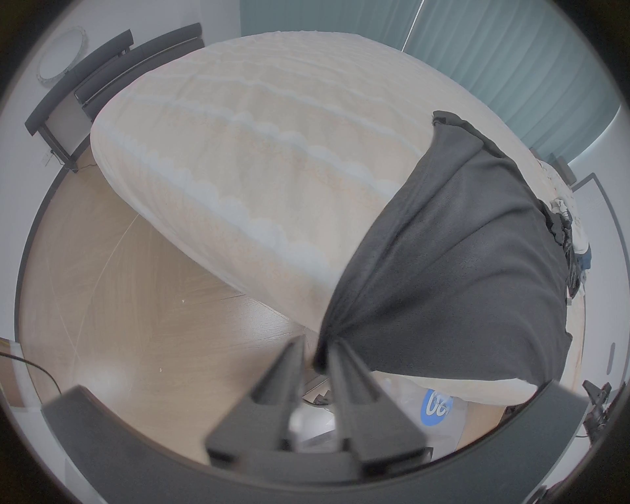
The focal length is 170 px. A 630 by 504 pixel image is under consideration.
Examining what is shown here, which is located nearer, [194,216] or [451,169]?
[194,216]

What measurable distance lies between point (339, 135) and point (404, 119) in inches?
4.41

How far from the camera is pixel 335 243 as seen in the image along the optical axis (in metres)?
0.100

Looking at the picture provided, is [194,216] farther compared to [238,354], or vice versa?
[238,354]

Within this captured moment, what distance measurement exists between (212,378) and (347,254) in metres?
0.552

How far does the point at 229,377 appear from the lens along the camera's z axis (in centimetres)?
38.2

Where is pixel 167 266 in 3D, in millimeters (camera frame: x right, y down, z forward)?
(-504, 50, 471)

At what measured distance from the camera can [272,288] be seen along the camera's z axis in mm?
108

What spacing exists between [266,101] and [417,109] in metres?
0.218

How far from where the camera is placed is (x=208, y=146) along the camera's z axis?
11.0cm

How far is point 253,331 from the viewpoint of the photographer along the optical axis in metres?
0.462

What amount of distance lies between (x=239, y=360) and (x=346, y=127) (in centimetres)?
55.5

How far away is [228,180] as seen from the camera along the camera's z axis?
10.3 centimetres

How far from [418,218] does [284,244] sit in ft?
0.293

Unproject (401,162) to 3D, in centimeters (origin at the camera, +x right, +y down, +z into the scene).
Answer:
(7.6, -7.9, 12.8)

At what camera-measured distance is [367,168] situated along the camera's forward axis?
12.0 centimetres

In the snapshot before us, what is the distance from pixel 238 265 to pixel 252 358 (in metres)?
0.453

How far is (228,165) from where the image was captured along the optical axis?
0.106 metres

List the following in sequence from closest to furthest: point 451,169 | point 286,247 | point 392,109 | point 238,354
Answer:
point 286,247 < point 451,169 < point 392,109 < point 238,354

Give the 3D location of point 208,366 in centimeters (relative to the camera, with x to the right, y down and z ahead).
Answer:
(-30.5, 32.8, 38.4)

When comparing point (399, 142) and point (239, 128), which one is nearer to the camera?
point (239, 128)

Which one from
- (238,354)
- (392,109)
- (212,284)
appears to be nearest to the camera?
(392,109)

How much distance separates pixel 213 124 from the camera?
0.118 meters
